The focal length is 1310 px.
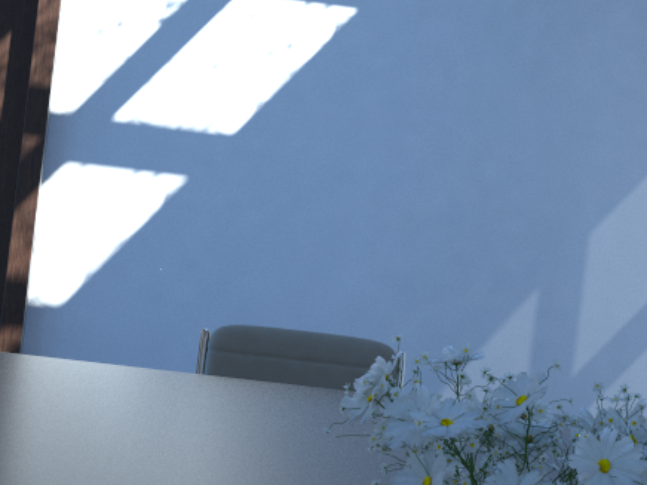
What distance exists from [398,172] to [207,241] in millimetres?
928

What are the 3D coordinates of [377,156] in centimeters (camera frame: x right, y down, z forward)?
(25, -39, 602)

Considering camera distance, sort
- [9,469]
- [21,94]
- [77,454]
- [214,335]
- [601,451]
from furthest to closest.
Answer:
[21,94] → [214,335] → [77,454] → [9,469] → [601,451]

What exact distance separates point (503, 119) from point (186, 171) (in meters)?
1.48

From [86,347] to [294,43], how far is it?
167cm

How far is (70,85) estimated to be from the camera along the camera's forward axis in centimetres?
588

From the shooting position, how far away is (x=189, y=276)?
5944 mm

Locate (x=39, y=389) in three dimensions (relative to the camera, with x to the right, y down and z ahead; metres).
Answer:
(-0.57, 0.30, 2.63)

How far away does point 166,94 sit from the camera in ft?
19.4

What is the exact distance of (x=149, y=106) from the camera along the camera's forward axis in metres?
5.91

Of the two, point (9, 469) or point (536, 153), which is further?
point (536, 153)

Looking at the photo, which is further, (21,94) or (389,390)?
(21,94)

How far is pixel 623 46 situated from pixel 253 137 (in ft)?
5.79

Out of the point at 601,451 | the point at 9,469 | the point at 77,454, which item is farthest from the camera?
the point at 77,454

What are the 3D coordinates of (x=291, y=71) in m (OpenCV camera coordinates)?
(-0.15, -0.78, 5.97)

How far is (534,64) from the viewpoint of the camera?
6.08 meters

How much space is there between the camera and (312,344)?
353 centimetres

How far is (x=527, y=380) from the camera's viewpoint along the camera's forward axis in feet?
3.39

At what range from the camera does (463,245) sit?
6.07 m

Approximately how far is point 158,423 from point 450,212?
12.5 feet

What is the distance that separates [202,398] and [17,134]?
341 cm

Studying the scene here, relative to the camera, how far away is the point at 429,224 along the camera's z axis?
238 inches

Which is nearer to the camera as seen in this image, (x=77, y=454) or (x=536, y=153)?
(x=77, y=454)
